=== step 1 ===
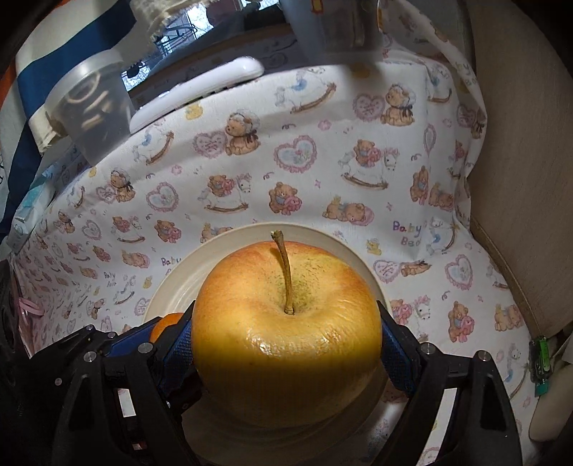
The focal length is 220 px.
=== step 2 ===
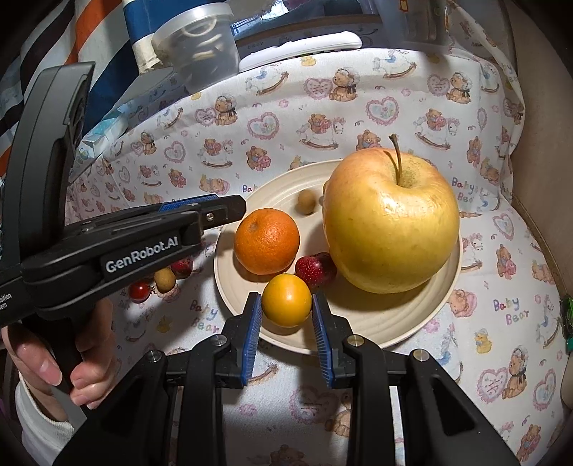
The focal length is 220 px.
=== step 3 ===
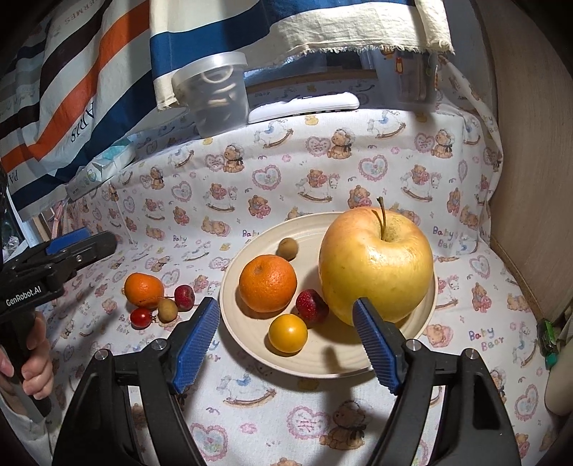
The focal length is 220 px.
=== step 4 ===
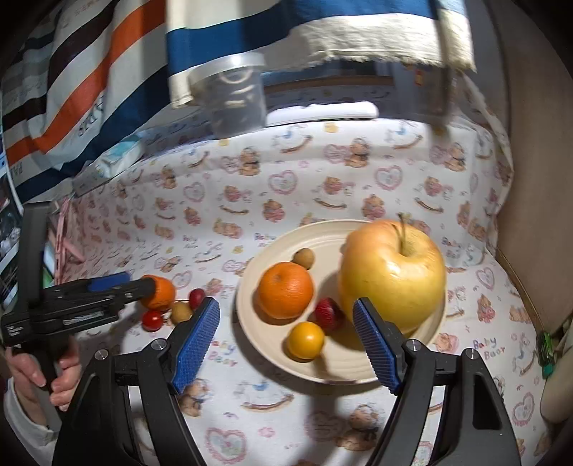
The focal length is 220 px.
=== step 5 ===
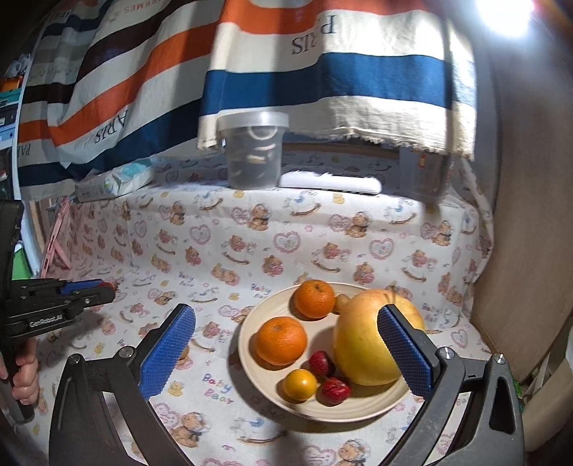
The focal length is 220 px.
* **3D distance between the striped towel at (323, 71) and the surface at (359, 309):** 27.6 centimeters.
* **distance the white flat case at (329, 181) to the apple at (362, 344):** 20.6 centimeters.
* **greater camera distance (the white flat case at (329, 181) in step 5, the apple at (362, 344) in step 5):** The white flat case.
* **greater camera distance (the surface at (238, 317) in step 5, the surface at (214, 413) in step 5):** The surface at (238, 317) in step 5.
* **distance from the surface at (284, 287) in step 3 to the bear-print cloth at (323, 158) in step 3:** 15.9 centimeters.
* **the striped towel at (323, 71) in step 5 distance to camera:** 21.6 centimeters.
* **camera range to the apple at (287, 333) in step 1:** 7.1 centimeters.
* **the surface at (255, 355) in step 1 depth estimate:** 6.6 centimeters.
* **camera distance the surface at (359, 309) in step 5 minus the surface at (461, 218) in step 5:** -7.8 centimeters.
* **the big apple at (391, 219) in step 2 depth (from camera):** 9.2 centimeters.
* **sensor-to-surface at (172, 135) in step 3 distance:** 34.9 centimeters.
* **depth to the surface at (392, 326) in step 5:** 9.0 centimeters.
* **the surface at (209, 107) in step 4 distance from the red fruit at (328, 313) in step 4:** 28.1 centimeters.
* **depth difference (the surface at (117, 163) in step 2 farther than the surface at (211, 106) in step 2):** 7.0 centimeters.
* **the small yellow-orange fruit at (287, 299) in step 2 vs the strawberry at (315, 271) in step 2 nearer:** The small yellow-orange fruit.
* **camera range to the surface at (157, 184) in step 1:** 17.6 centimeters.
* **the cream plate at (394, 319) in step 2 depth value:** 12.0 centimeters.
